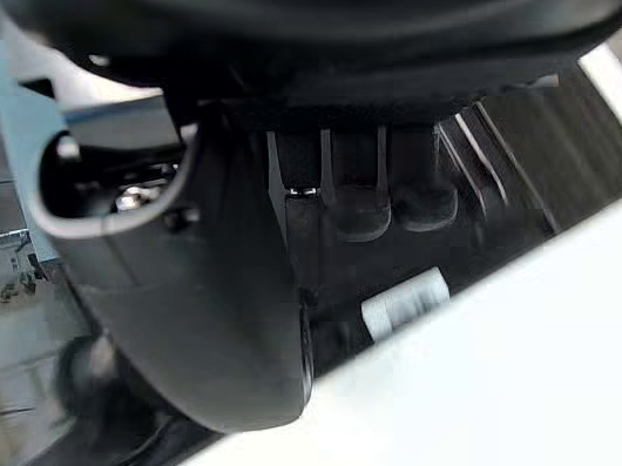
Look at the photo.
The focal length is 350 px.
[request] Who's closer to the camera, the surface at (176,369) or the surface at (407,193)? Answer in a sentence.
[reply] The surface at (176,369) is nearer.
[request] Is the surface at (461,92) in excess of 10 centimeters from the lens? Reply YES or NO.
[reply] NO
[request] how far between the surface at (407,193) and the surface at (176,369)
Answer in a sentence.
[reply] That's roughly 8.5 centimeters.
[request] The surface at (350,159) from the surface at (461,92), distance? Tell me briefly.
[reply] Best guess: 6.3 centimeters.
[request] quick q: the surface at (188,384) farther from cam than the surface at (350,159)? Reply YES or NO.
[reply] NO
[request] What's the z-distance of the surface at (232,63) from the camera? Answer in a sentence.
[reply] I'd say 4.6 centimeters.
